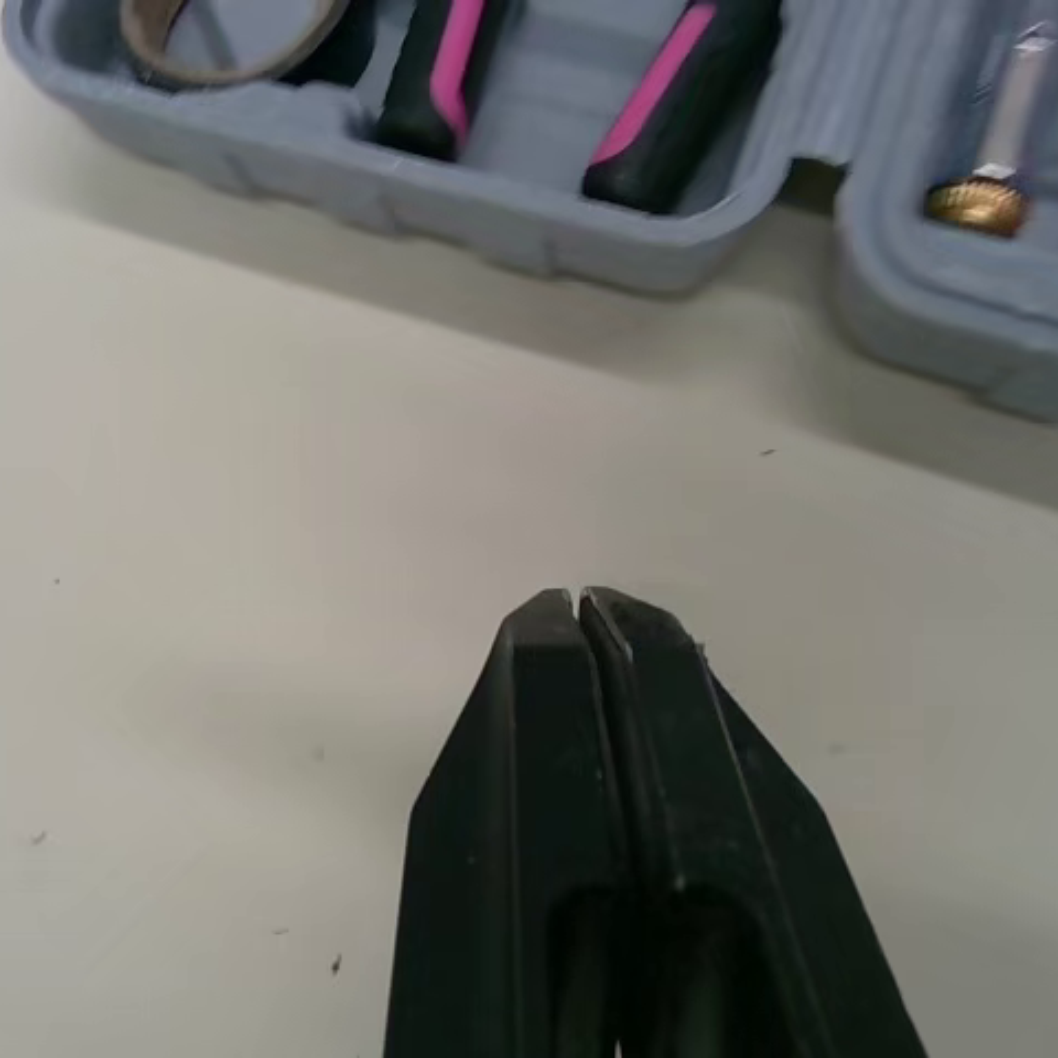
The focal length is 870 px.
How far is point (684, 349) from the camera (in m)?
0.133
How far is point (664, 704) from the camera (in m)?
0.069
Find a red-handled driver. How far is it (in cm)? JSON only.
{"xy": [649, 155], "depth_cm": 12.3}
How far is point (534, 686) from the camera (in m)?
0.072
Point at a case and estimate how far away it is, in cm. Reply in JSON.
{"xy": [865, 89], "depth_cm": 12.1}
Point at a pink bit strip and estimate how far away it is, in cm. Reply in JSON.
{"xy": [649, 89], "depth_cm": 12.4}
